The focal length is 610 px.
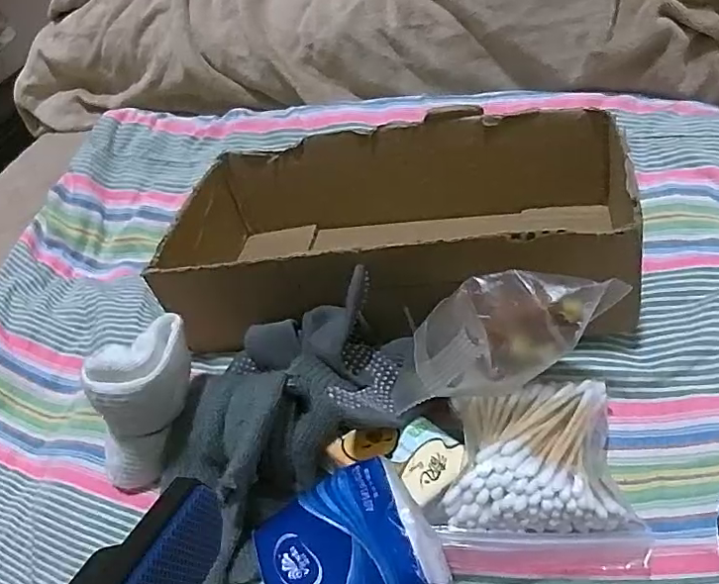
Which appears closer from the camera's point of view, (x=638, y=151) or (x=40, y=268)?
(x=638, y=151)

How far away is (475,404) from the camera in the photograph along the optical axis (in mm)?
250

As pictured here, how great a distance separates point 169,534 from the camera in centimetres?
9.5

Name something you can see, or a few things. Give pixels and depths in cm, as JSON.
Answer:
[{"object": "box", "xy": [414, 249], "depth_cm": 28.4}, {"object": "tissue pack", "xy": [348, 565], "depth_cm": 21.4}]

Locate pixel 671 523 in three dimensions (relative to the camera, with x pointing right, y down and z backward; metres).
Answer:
(0.126, 0.097, -0.215)

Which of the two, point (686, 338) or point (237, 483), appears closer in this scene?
point (237, 483)

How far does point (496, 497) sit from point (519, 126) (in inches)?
9.05

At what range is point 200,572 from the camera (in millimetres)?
103

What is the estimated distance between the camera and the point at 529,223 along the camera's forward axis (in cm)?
36.3

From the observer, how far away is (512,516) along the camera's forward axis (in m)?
0.212

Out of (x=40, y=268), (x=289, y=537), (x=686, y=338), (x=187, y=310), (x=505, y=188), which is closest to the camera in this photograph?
(x=289, y=537)

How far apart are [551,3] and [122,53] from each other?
0.501 m

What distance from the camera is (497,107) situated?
1.463ft

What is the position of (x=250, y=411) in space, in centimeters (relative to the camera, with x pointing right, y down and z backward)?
(-4.9, 5.1, -26.0)

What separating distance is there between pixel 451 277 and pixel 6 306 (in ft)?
1.203

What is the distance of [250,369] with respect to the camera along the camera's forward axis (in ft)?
1.015

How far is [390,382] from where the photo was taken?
27.2 cm

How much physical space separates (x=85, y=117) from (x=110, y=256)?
36.1 centimetres
